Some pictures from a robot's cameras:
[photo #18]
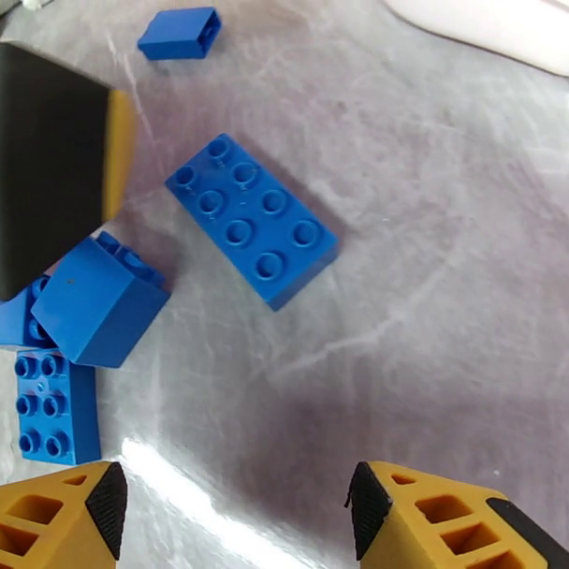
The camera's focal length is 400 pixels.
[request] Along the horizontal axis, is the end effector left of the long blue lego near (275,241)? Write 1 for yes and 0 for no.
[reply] 1
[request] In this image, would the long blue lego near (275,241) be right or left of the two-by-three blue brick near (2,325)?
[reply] right
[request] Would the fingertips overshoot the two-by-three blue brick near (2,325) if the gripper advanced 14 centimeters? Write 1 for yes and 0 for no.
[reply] 1
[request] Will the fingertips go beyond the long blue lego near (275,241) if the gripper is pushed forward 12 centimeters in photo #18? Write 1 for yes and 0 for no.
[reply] 1
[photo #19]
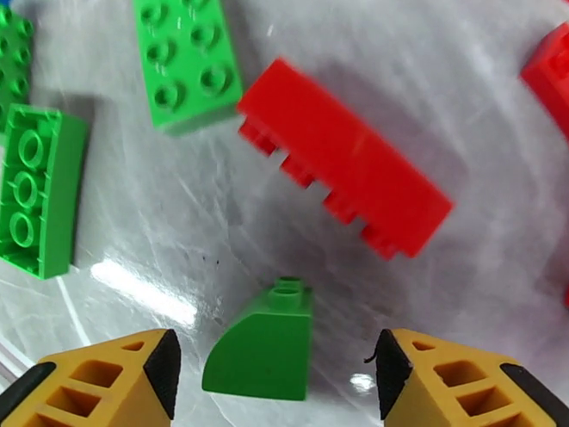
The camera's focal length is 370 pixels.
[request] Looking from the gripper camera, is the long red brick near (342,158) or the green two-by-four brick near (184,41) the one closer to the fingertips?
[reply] long red brick
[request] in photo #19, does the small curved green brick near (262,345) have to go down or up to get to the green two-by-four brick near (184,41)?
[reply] up
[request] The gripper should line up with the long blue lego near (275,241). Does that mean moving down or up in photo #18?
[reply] up
